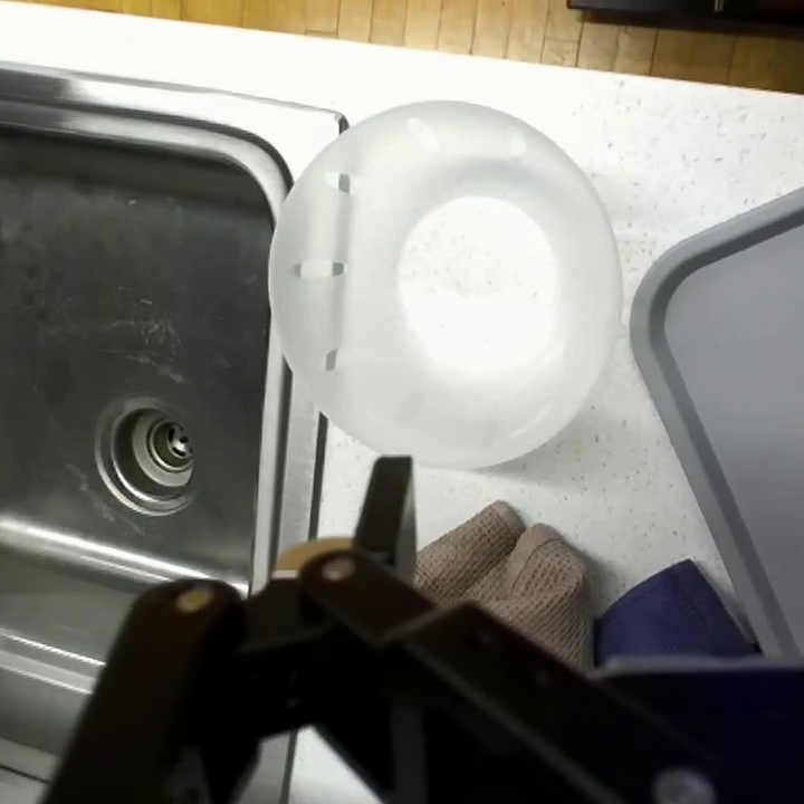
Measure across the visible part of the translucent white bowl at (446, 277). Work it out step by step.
Real size ≈ 20.0 cm
Edge pixels: (273, 239), (617, 327)
Apparent size = √((617 - 273)² + (327 - 239)²) = 355 px
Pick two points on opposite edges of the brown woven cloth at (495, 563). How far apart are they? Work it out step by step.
Real size ≈ 10.7 cm
Edge pixels: (439, 538), (590, 607)
Apparent size = √((590 - 439)² + (607 - 538)²) = 166 px
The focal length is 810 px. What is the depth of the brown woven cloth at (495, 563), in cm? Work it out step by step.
Depth = focal length · real size / apparent size = 810 · 10.7 / 166 = 52.2 cm
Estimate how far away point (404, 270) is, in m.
0.535
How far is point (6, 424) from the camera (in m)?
0.794
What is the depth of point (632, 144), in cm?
48.7
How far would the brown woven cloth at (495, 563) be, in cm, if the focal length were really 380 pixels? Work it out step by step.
Depth = focal length · real size / apparent size = 380 · 10.7 / 166 = 24.5 cm
